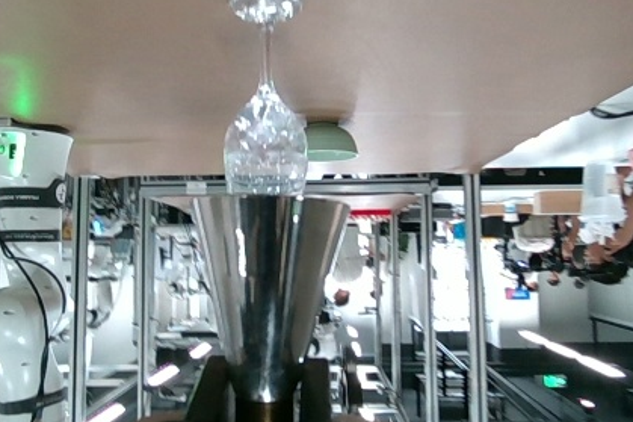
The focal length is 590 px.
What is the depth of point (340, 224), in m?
0.141
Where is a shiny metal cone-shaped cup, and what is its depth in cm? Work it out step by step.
Position in the image: (269, 245)
Edges: (271, 195), (271, 401)
Apparent span = 401 - 195 = 206 px
True span ≈ 4.9 cm
Distance = focal length · true span / apparent span = 590 · 4.9 / 206 = 14.0 cm
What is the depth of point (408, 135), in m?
1.211
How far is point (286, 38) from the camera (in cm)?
64.1
